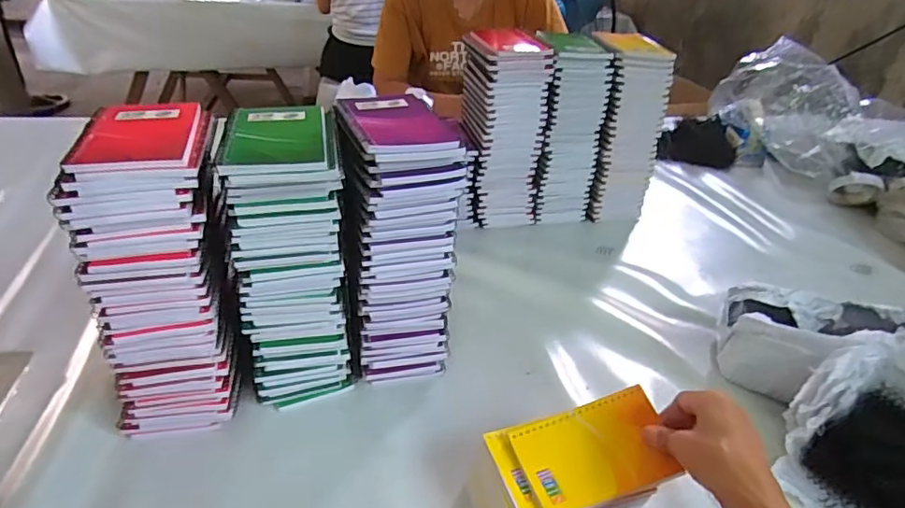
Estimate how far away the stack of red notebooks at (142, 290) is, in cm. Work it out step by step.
Edges: (125, 105), (158, 433)
Physical size ≈ 30.5 cm
Size in pixels = √((158 − 125)² + (433 − 105)²) = 330 px
Focal length ≈ 550 px
Distance = focal length × physical size / size in pixels = 550 × 30.5 / 330 = 50.8 cm
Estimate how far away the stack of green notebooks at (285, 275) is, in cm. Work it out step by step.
Edges: (270, 108), (313, 401)
Physical size ≈ 28.8 cm
Size in pixels = √((313 − 270)² + (401 − 108)²) = 296 px
Distance = focal length × physical size / size in pixels = 550 × 28.8 / 296 = 53.5 cm
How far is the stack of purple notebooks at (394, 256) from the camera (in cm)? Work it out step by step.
Edges: (400, 95), (416, 377)
Physical size ≈ 29.5 cm
Size in pixels = √((416 − 400)² + (377 − 95)²) = 282 px
Distance = focal length × physical size / size in pixels = 550 × 29.5 / 282 = 57.5 cm
